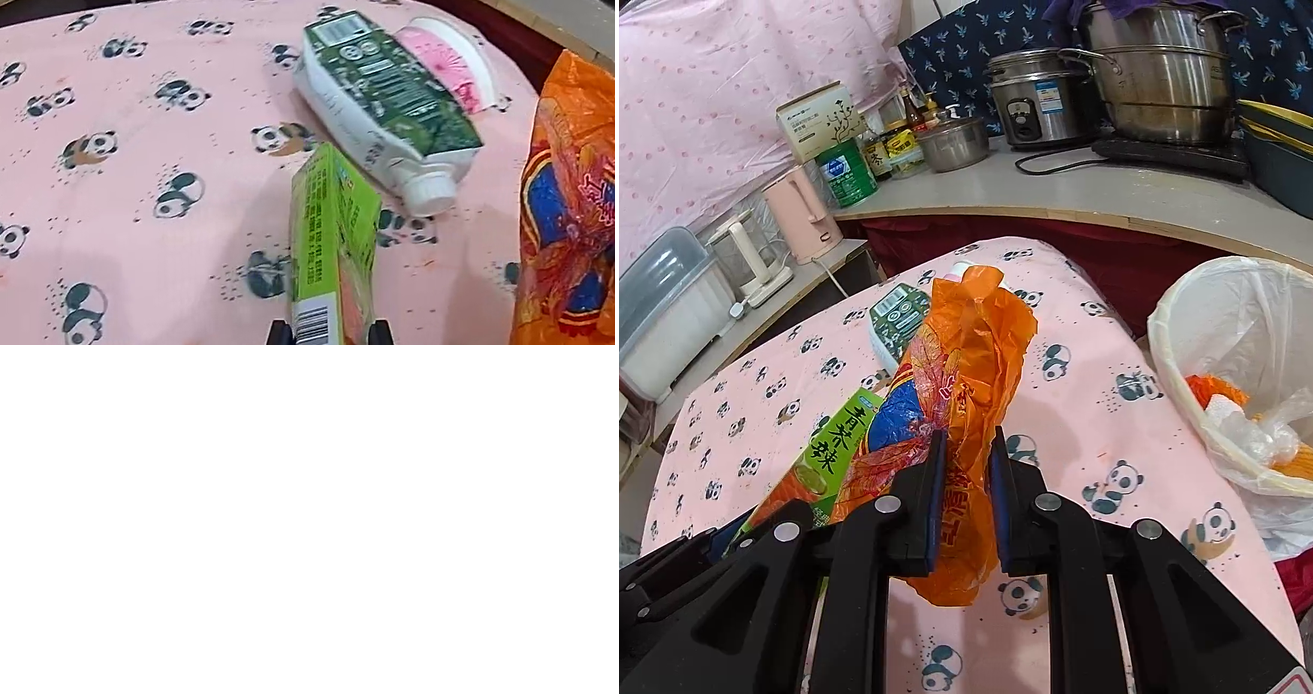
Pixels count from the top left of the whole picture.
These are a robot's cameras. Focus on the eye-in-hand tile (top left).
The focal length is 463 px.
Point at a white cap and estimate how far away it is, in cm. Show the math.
Pixel: (430, 191)
Edges: (402, 198), (455, 190)
Span in the image = √((455 - 402)² + (198 - 190)²) = 54 px
Actual span ≈ 2.8 cm
Distance from the camera = focal length · actual span / span in the image = 463 · 2.8 / 54 = 24.0 cm
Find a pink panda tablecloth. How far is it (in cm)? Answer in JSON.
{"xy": [26, 192], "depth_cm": 21.8}
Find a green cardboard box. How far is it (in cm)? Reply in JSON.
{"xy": [331, 296], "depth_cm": 11.7}
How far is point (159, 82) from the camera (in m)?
0.291
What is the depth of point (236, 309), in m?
0.197
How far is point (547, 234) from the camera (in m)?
0.142
